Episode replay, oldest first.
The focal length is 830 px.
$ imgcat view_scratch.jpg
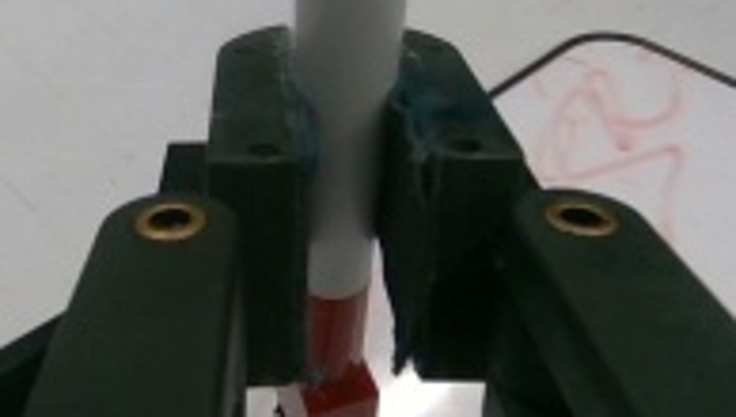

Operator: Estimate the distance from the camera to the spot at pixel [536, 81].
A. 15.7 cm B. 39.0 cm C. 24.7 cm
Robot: C
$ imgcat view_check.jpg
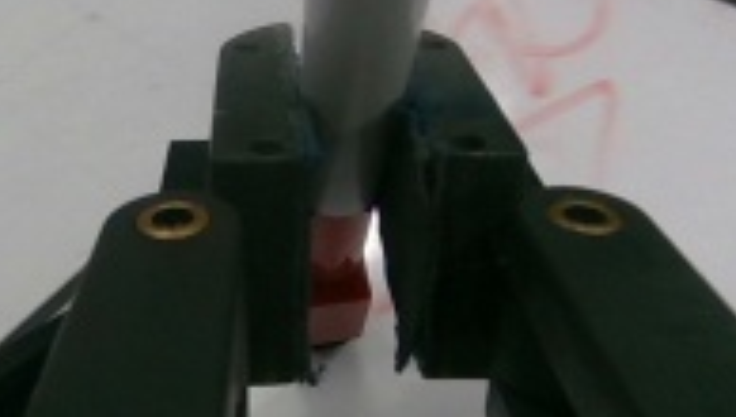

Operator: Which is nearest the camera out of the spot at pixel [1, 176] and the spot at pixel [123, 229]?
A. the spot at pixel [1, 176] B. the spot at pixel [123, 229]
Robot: B
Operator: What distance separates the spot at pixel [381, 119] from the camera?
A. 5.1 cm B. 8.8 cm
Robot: B
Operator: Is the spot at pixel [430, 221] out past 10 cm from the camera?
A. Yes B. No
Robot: B
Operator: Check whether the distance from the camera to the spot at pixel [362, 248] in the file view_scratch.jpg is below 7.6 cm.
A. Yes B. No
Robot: B
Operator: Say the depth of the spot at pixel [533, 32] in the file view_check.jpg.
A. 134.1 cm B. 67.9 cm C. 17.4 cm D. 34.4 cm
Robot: C
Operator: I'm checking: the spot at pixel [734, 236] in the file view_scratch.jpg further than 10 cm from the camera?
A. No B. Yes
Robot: B
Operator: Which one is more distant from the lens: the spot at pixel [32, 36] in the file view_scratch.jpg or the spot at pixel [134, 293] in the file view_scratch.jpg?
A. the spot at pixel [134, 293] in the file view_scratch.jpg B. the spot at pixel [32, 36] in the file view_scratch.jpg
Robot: B
